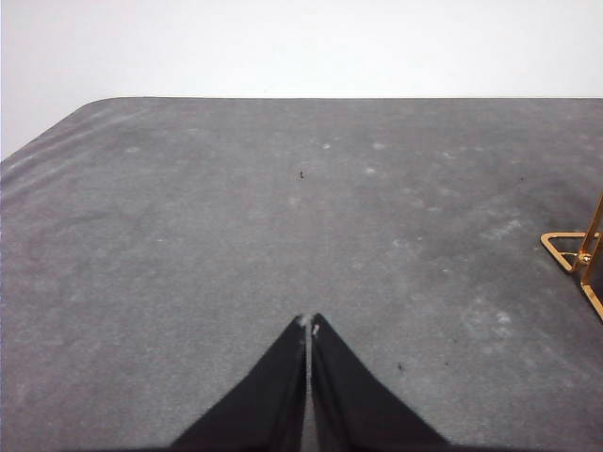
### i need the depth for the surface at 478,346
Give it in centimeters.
26.8 centimeters

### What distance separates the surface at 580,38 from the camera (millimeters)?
635 millimeters

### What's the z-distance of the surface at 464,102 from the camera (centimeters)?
67.3 centimeters

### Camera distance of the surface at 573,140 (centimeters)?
53.8 centimeters

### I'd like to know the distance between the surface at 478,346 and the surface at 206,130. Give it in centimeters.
44.6 centimeters

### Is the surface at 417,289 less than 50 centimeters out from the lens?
yes

